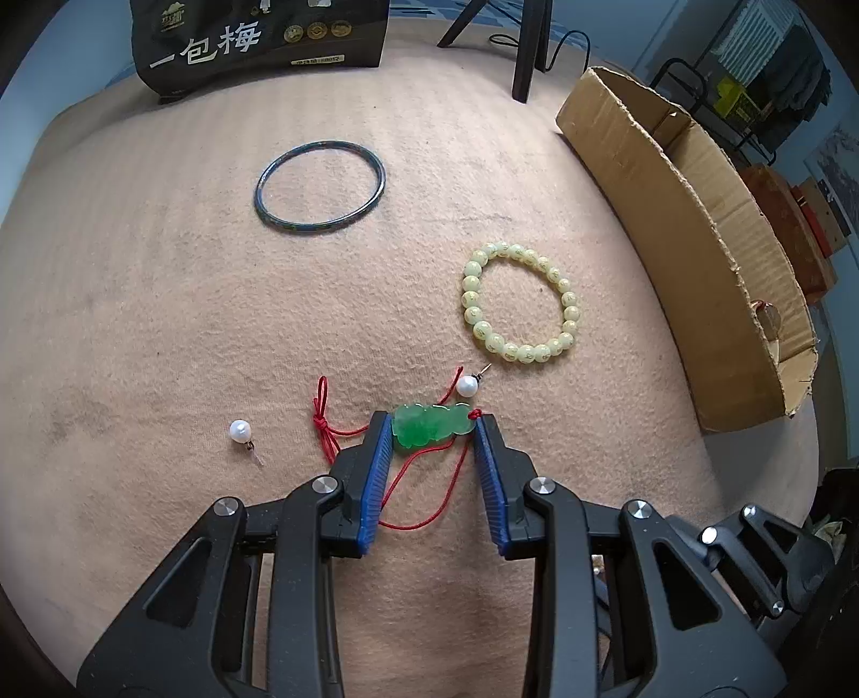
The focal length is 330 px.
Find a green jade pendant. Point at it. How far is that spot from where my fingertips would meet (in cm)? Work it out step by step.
Where the fingertips would meet: pixel (430, 424), depth ≈ 13.1 cm
Green jade pendant: pixel (419, 425), depth ≈ 11.9 cm
Forward = object depth - fingertip depth = 11.9 - 13.1 = -1.2 cm
Right of the fingertips ≈ -0.4 cm
Down from the fingertips ≈ -0.3 cm
Distance = √(forward² + right² + down²) = √((-1.2)² + (-0.4)² + (-0.3)²) = 1.3 cm
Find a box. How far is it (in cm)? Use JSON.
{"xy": [696, 231], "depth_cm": 12.2}
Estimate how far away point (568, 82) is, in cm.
27.8
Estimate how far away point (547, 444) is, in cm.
12.9
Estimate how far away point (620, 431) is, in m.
0.137
